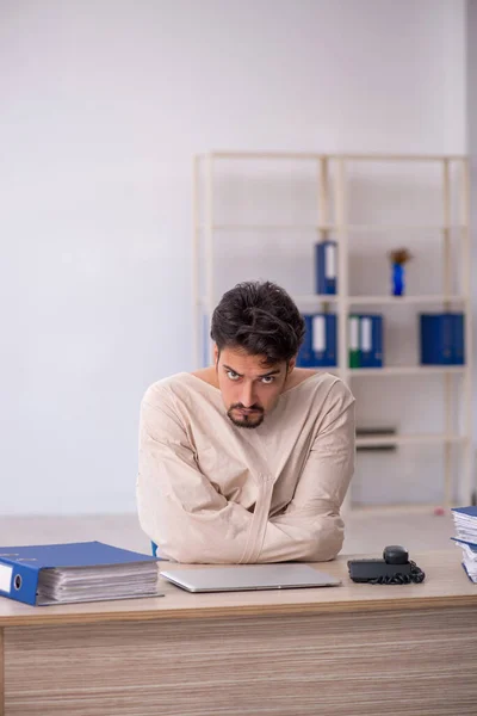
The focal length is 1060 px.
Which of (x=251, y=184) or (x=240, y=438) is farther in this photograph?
(x=251, y=184)

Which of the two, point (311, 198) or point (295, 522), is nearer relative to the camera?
point (295, 522)

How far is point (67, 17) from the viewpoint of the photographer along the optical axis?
634cm

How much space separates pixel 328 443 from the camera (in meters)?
2.50

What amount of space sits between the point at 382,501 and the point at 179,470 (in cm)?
454

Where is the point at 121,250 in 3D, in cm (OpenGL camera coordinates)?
(-71, 66, -642)

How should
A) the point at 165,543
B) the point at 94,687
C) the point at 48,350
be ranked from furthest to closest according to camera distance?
the point at 48,350, the point at 165,543, the point at 94,687

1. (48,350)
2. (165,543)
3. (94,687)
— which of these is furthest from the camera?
(48,350)

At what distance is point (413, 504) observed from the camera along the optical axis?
674 cm

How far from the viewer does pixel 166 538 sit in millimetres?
2262

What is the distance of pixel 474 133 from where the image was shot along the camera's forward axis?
6.68m

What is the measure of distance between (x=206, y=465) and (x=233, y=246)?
4225 mm

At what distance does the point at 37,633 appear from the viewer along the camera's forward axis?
1678mm

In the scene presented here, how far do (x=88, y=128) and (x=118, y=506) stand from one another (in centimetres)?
230

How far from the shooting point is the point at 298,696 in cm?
178

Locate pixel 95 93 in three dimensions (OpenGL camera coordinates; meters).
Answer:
(-0.86, 1.59, -6.38)

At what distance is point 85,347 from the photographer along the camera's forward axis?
6.38 meters

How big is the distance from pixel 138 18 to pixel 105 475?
278cm

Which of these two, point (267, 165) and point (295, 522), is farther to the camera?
point (267, 165)

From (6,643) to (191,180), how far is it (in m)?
5.07

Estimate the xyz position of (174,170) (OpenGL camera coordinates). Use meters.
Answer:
(-0.39, 1.15, -6.47)

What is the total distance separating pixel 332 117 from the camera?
6645mm

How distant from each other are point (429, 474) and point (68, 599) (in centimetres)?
528
